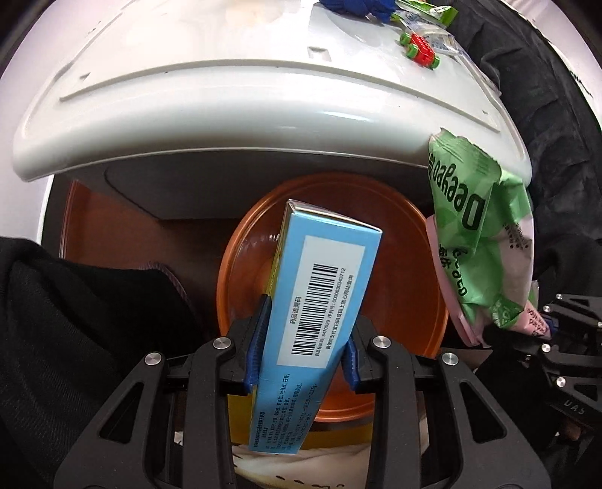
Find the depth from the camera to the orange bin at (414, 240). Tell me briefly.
Close to 24.1 cm.
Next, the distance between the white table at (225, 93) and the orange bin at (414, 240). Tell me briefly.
Looks like 23.3 cm.
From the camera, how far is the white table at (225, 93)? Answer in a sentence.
It's roughly 11.5 cm from the lens.
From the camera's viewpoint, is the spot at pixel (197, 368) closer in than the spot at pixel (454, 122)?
yes
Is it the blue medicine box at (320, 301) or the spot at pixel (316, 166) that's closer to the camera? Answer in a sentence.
The closer one is the blue medicine box at (320, 301).
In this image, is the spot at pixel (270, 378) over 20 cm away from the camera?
no
